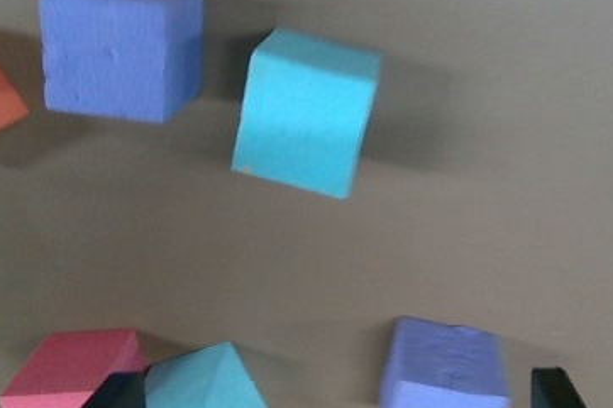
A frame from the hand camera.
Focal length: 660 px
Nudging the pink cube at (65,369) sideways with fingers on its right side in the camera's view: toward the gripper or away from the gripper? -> Away from the gripper.
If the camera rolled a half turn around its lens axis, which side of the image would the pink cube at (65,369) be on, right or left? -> Right.
